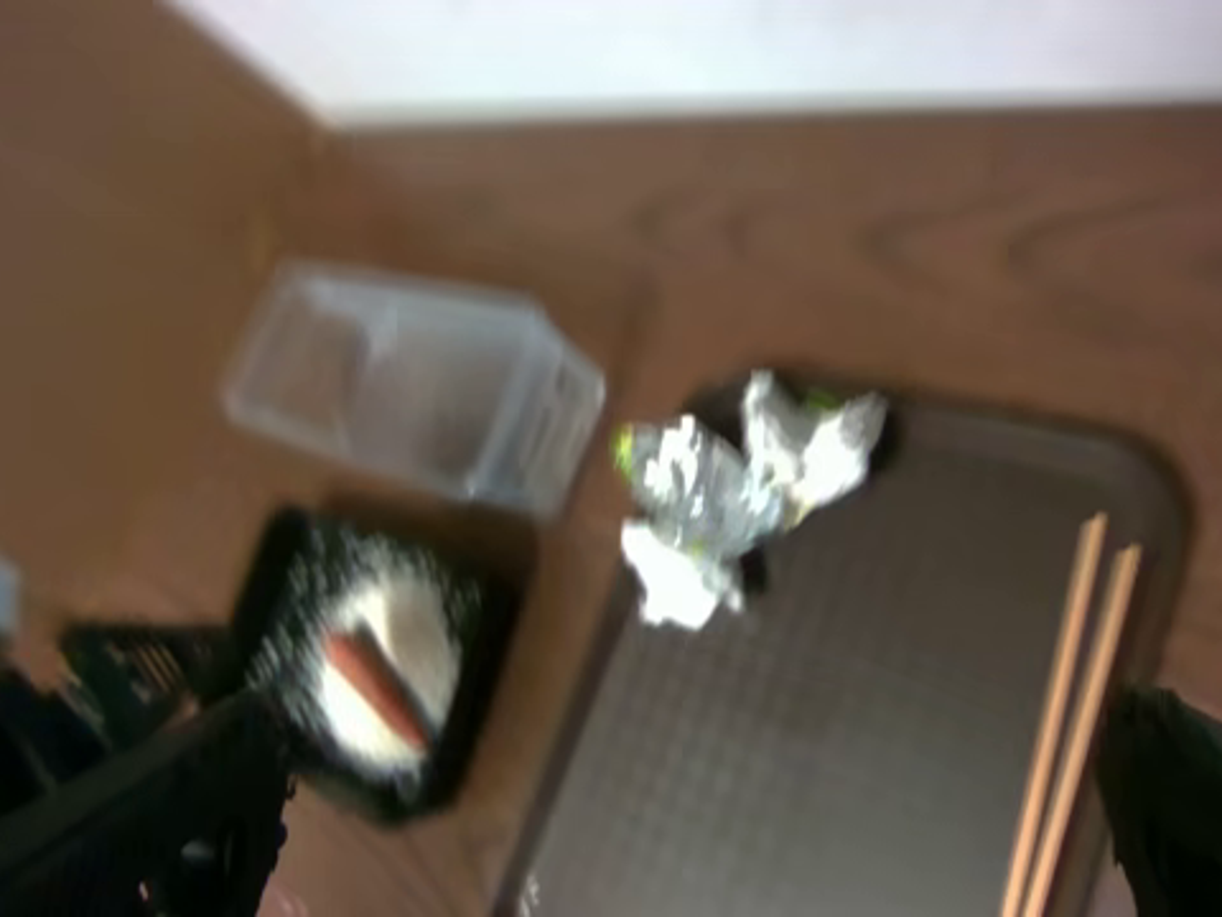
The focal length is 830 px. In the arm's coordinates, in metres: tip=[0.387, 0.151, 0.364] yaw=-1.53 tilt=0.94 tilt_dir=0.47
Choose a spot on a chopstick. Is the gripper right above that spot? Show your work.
Chopstick: at (1093, 533)
Where the gripper would land: (1057, 791)
Offset right in the image: about 0.036 m
Offset up in the image: about 0.123 m
Image right, in the arm's axes = (cos(yaw), sin(yaw)) = (cos(-1.53), sin(-1.53)) = (0.041, -0.999)
Image up, in the arm's axes = (-sin(yaw), cos(yaw)) = (0.999, 0.041)
Move = offset right * image right + offset up * image up = 0.036 * (0.041, -0.999) + 0.123 * (0.999, 0.041) = (0.124, -0.031) m
New position = tip + move = (0.387, 0.151) + (0.124, -0.031) = (0.511, 0.120) m
Length of the move = sqrt(0.124^2 + (-0.031)^2) = 0.128 m
Lined up (within 0.02 m)? 0.128 >= 0.02, so no
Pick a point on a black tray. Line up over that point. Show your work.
Black tray: at (787, 778)
Where the gripper would land: (1057, 791)
Offset right in the image: about -0.137 m
Offset up in the image: about 0.008 m
Image right, in the arm's axes = (cos(yaw), sin(yaw)) = (cos(-1.53), sin(-1.53)) = (0.041, -0.999)
Image up, in the arm's axes = (-sin(yaw), cos(yaw)) = (0.999, 0.041)
Move = offset right * image right + offset up * image up = -0.137 * (0.041, -0.999) + 0.008 * (0.999, 0.041) = (0.002, 0.137) m
New position = tip + move = (0.387, 0.151) + (0.002, 0.137) = (0.389, 0.288) m
Length of the move = sqrt(0.002^2 + 0.137^2) = 0.137 m
Already lined up (within 0.02 m)? 0.137 >= 0.02, so no
